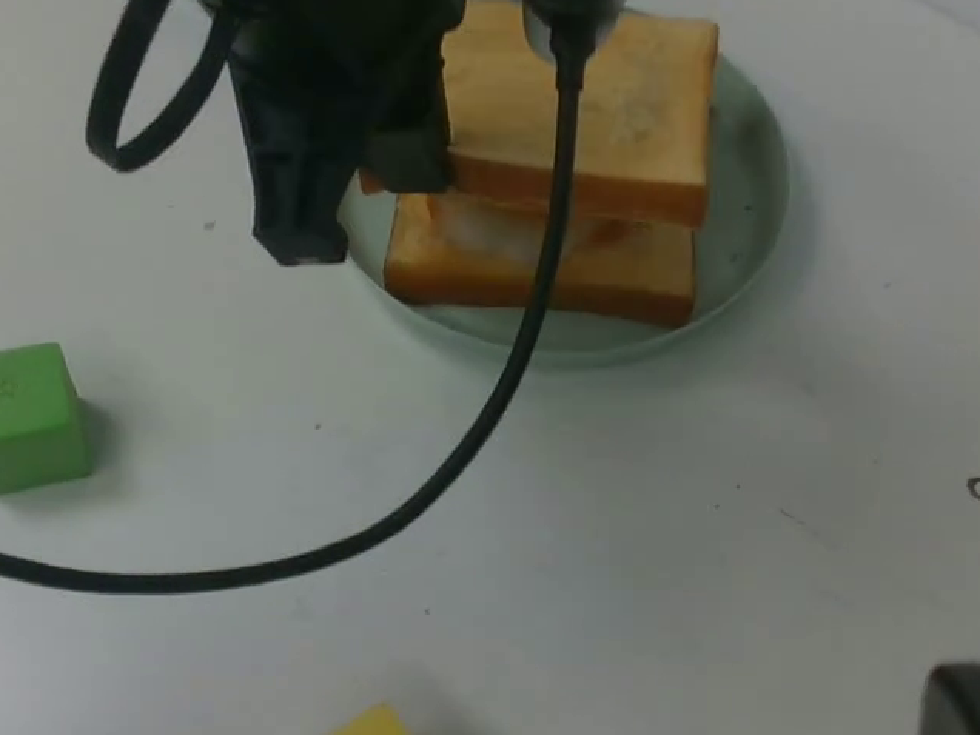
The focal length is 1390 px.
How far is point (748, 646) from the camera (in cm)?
46.1
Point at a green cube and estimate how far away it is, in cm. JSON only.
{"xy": [22, 418], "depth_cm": 46.1}
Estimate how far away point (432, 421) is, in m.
0.50
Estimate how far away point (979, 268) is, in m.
0.55
